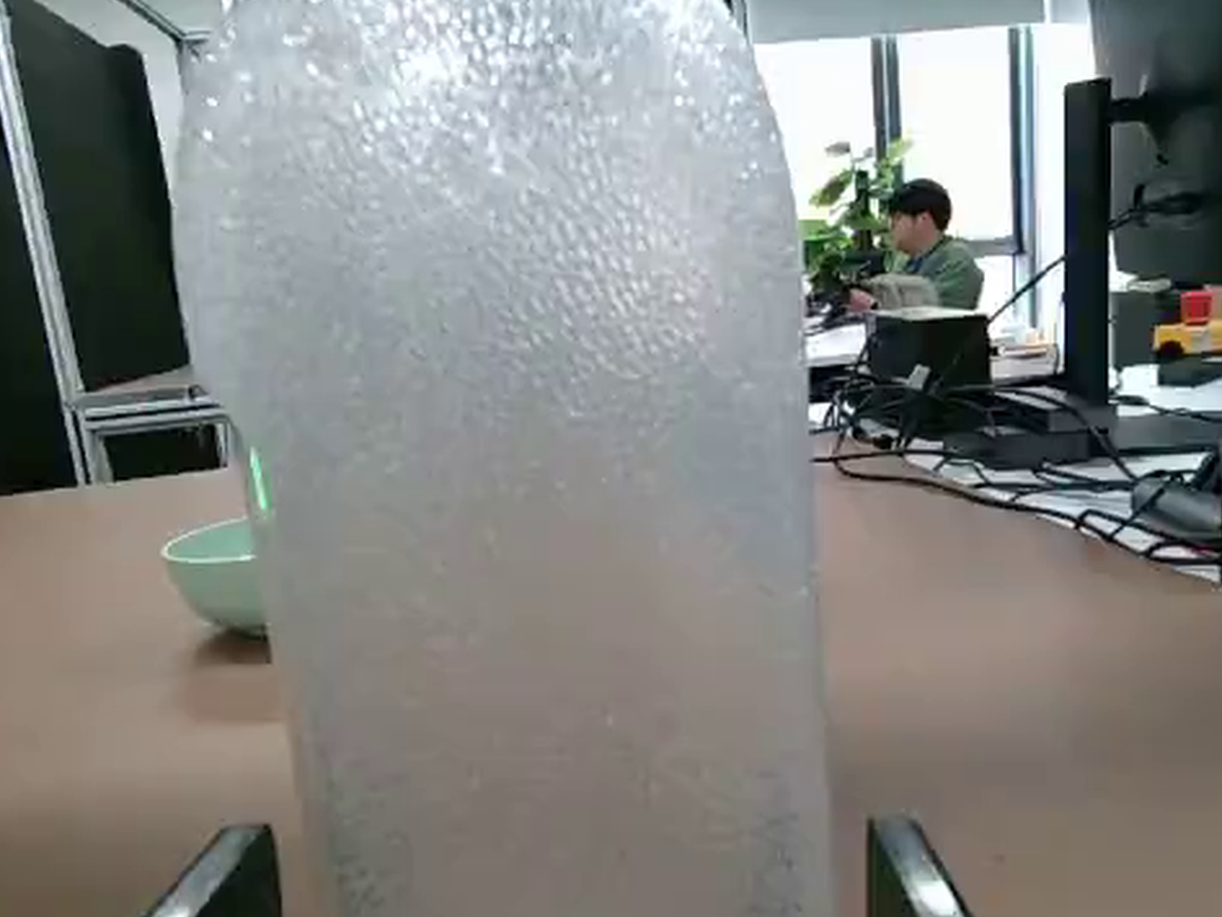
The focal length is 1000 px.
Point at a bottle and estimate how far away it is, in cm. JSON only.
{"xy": [486, 238], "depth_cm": 11.3}
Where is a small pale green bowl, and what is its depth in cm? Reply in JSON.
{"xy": [210, 582], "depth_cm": 55.7}
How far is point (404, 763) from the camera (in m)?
0.128
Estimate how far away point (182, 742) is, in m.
0.460
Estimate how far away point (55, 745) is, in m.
0.471
